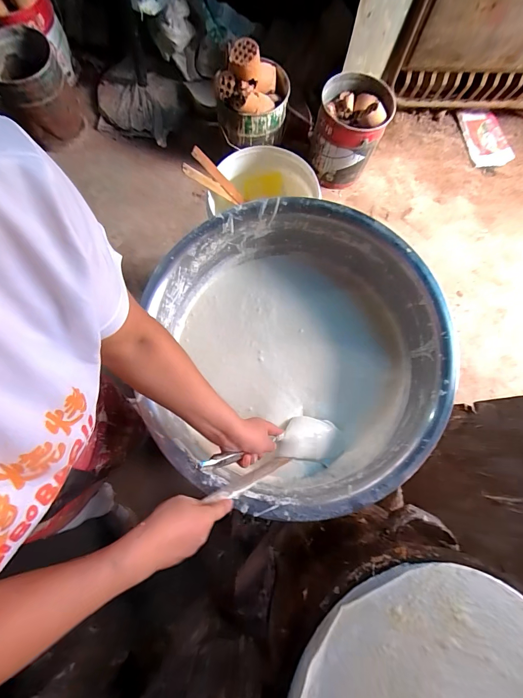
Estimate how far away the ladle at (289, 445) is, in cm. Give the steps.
Edges: (200, 462), (329, 451)
True size ≈ 22.4 cm
Apparent size = √((329 − 200)² + (462 − 451)²) = 129 px
Focal length ≈ 330 px
Distance = focal length × true size / apparent size = 330 × 22.4 / 129 = 57.3 cm
